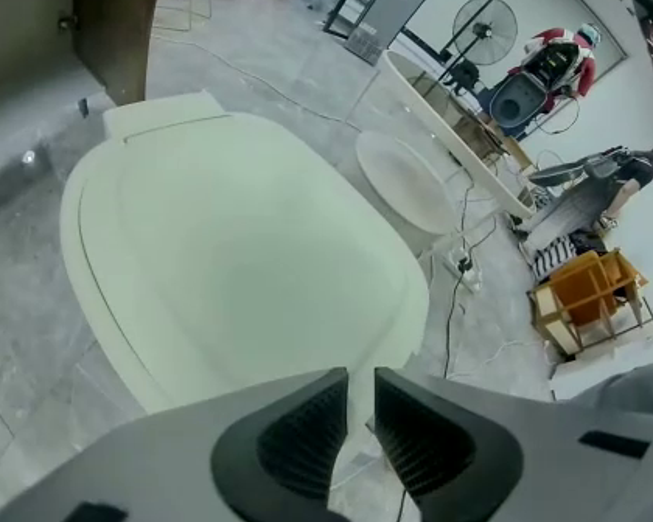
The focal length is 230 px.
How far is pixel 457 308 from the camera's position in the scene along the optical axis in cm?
83.7

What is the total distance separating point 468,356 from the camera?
74.9 centimetres

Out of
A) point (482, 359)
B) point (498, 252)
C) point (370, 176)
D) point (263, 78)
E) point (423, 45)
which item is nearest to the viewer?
point (370, 176)

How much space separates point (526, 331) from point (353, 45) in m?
2.844

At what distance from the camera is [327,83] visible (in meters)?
1.237

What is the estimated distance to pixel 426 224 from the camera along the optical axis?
611 millimetres

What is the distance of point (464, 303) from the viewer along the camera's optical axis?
2.861 ft

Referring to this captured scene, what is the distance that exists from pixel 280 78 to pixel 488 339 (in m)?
1.614

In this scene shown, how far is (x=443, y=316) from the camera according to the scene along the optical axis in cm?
78.0

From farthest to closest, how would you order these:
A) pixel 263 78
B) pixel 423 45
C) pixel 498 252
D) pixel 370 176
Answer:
pixel 423 45 > pixel 498 252 > pixel 263 78 > pixel 370 176

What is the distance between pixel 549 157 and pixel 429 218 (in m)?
3.511

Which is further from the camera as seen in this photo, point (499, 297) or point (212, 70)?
point (499, 297)

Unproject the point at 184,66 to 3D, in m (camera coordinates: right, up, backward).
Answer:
(-0.640, 0.823, -0.758)

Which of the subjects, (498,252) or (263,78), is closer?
(263,78)

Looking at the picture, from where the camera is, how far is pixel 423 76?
1.945 ft

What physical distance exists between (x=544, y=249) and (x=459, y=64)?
108.14 inches

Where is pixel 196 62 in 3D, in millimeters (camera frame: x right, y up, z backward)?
(-611, 874, -799)

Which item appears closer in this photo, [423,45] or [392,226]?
[392,226]

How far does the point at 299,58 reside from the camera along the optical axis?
1255 mm

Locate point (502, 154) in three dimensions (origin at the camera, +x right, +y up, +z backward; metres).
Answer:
(0.539, 0.330, -0.563)

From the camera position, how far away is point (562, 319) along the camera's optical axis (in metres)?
0.980

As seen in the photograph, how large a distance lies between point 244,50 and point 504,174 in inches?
56.84

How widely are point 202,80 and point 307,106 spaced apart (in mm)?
478
